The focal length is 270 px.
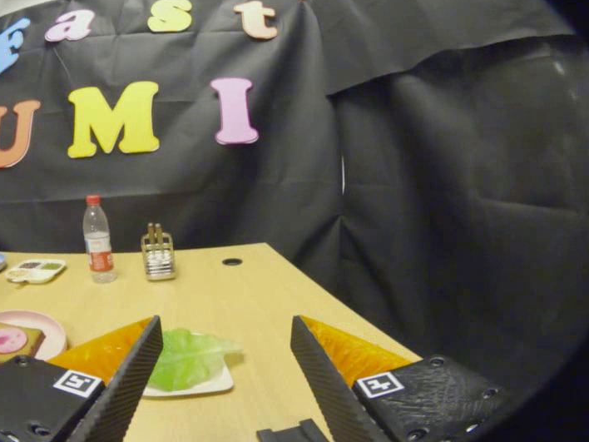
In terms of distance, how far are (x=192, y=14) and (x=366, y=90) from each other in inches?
32.94

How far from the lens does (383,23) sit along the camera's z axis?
0.628 metres

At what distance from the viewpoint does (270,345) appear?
1.156 ft

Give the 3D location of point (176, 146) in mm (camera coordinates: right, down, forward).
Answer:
(-418, -306, 866)

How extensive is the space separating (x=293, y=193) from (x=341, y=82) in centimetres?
55.5

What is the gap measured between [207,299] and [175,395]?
0.952 ft

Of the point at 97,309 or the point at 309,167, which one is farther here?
the point at 309,167

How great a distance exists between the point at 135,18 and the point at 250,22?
1.706ft

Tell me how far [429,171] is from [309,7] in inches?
43.15

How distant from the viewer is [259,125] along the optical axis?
38.30 inches

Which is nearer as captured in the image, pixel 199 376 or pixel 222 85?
pixel 199 376

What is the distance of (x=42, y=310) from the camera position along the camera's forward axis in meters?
0.300

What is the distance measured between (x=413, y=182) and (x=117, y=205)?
99.0 cm

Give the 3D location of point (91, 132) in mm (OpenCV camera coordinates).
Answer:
(-714, -360, 708)

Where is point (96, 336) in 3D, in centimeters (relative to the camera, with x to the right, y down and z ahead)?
(-28.7, 21.8, 29.0)

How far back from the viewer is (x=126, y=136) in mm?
775

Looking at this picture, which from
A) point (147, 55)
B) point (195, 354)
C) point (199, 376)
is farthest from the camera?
point (147, 55)

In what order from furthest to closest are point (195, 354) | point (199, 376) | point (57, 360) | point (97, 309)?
point (97, 309), point (195, 354), point (199, 376), point (57, 360)

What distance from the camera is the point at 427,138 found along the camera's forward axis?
670 mm

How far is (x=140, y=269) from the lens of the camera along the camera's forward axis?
622mm

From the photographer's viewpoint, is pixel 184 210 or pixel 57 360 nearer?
pixel 57 360

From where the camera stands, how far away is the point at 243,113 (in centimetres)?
93.6

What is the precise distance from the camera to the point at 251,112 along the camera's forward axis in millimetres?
949
